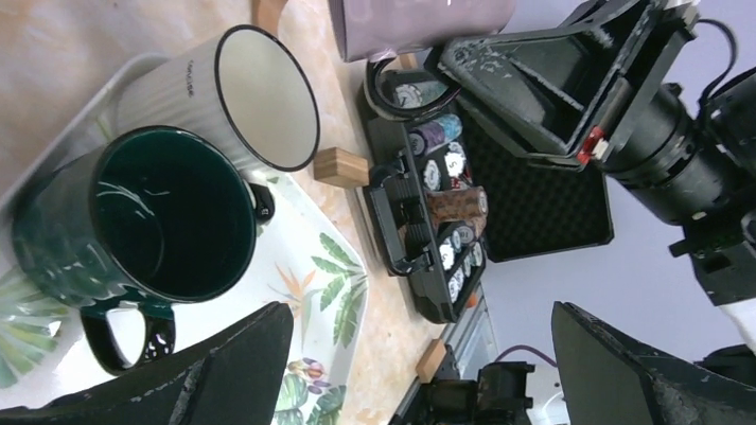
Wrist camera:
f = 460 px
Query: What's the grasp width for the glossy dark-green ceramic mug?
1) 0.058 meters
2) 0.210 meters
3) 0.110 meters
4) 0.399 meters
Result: 3) 0.110 meters
